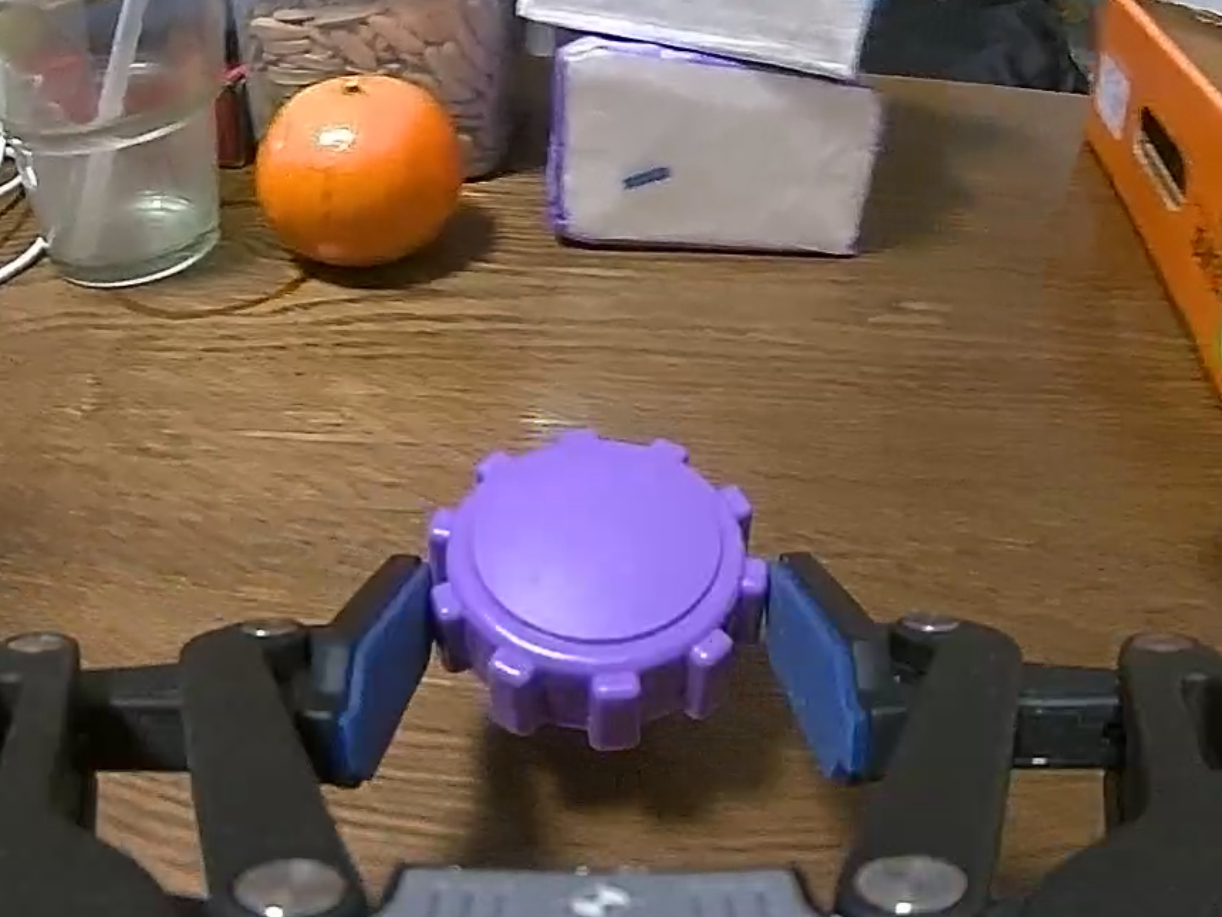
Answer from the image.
Out of the purple cap and the tissue pack at (x=677, y=148), the one further from the camera is the tissue pack.
Judging from the image, the tissue pack at (x=677, y=148) is about 3.9 inches long.
